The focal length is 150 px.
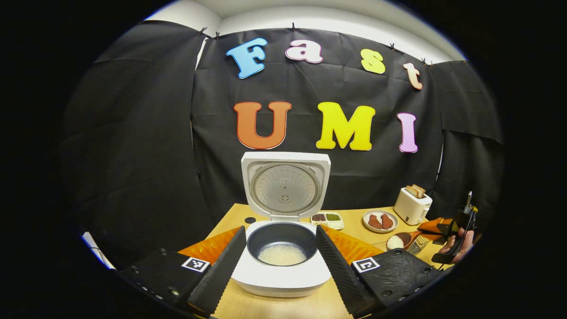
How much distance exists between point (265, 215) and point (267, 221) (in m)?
0.026

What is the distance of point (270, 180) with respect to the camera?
1.285 feet

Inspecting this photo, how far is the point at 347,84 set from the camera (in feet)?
2.264

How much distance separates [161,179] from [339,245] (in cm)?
79.2

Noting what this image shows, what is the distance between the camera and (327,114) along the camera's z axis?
2.466 feet

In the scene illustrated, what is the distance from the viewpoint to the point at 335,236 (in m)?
0.113

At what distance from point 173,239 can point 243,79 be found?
112.2 cm

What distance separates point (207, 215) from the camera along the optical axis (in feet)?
2.770

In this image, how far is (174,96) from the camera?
0.563 metres

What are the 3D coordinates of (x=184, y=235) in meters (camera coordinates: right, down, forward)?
(-0.593, 0.510, 0.640)

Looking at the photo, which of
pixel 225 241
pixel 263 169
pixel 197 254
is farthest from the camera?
pixel 263 169

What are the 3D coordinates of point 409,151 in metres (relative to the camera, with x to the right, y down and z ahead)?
(0.770, -0.065, 0.683)

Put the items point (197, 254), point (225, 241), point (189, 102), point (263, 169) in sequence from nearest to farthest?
point (197, 254)
point (225, 241)
point (263, 169)
point (189, 102)

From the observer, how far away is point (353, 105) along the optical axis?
28.18 inches

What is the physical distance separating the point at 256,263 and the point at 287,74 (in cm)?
94.0

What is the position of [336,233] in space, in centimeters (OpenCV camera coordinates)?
(4.9, 7.8, 11.8)

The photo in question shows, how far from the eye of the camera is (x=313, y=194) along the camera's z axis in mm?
401

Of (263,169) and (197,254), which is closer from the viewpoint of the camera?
(197,254)

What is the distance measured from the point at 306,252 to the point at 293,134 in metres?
0.634

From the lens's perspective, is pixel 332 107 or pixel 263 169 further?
pixel 332 107

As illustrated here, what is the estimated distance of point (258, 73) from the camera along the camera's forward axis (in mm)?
732

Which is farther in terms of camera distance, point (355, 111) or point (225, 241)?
point (355, 111)

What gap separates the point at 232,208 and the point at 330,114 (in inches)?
30.72
